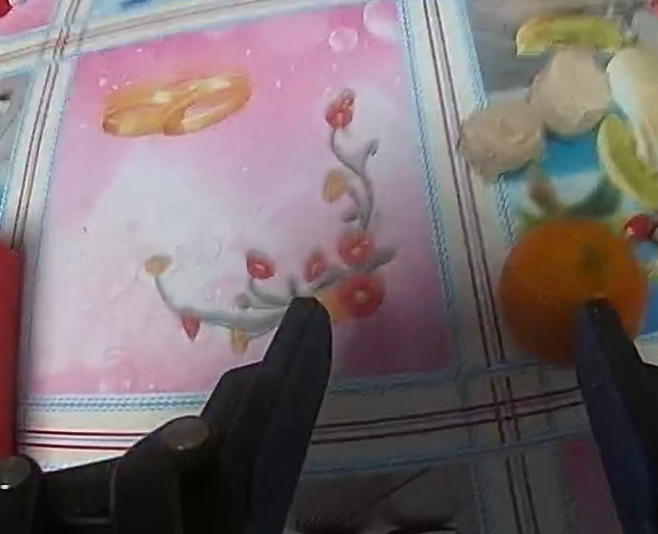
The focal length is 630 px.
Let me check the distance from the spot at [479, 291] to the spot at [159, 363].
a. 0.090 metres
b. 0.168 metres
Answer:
a
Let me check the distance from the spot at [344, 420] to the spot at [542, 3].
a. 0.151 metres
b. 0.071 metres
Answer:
a
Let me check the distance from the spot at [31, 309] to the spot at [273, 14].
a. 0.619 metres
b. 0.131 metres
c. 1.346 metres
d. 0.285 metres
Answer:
b
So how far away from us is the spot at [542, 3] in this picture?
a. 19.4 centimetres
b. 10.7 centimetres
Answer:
a
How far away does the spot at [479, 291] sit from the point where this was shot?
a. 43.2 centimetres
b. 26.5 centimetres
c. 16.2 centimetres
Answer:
c
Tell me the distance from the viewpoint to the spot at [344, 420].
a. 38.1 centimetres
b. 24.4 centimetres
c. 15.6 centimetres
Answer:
c
